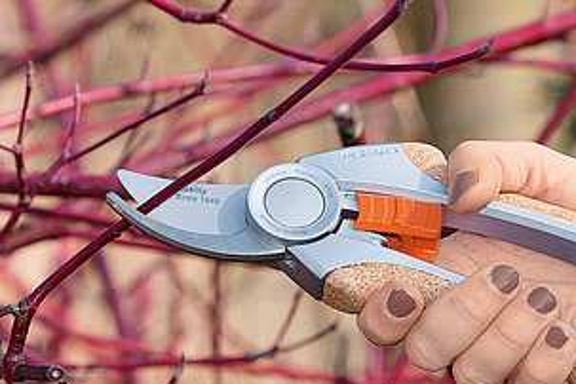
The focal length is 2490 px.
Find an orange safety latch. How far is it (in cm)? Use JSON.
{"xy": [402, 223], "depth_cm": 88.4}
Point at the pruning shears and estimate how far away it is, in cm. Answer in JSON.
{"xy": [403, 234], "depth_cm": 88.9}
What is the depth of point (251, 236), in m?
0.87
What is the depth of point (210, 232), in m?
0.87
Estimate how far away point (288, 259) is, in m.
0.88
